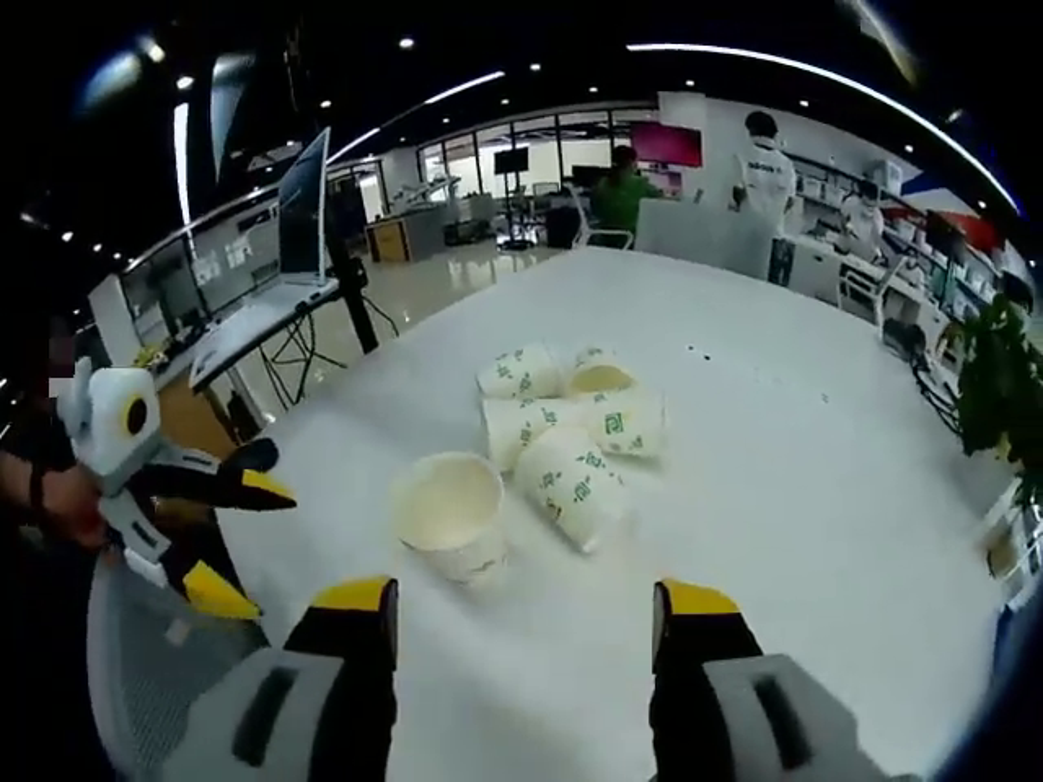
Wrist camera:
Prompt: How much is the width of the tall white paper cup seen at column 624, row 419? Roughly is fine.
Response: Approximately 7 cm.

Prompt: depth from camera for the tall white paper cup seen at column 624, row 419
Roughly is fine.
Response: Approximately 29 cm.

